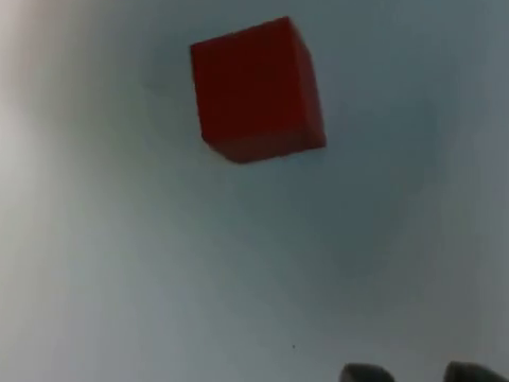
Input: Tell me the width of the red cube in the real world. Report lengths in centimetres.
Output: 6.0 centimetres
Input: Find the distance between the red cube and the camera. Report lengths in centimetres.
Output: 29.2 centimetres
